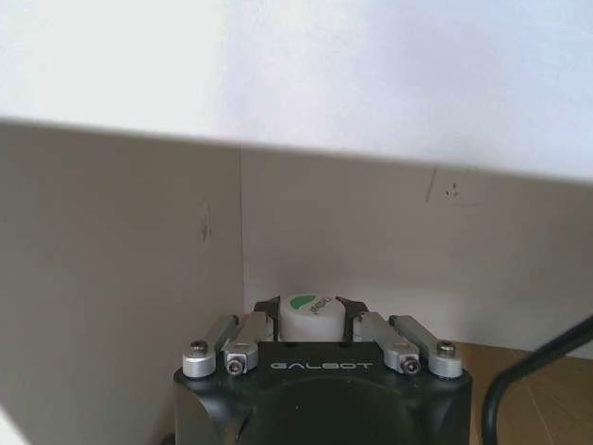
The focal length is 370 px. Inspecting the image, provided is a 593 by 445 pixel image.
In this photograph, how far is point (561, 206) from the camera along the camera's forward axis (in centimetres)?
35.9

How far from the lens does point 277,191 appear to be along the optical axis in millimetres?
377

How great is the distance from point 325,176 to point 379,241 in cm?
8.8

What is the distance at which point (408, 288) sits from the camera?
0.40m

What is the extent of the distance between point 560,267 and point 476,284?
84 mm

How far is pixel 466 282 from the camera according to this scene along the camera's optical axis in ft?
1.28

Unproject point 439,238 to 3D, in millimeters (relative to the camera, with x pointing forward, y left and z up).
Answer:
(377, -145, -16)

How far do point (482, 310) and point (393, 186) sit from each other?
175mm

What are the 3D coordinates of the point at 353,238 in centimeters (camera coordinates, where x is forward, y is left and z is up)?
(38.6, -5.9, -1.6)

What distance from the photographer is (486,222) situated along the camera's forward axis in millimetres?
367

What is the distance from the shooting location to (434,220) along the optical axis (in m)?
0.37

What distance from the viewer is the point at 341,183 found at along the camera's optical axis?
366mm

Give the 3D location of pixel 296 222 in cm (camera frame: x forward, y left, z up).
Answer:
(38.7, 0.0, 0.0)

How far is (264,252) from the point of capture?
40.3cm

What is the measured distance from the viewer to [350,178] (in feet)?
1.19

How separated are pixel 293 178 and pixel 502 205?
0.674 feet

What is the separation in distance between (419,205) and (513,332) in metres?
0.19

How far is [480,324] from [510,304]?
39 millimetres
